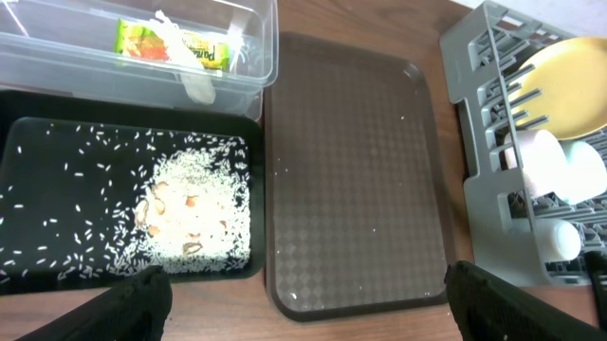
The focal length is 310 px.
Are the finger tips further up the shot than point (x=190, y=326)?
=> yes
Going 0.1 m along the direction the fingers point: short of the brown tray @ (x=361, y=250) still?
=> yes
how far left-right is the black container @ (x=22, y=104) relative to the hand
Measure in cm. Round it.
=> 28 cm to the left
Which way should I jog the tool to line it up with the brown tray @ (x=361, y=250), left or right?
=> right
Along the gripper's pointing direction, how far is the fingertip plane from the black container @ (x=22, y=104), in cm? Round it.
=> approximately 23 cm
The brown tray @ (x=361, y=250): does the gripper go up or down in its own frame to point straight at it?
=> down
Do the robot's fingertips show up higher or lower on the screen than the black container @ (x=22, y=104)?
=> lower
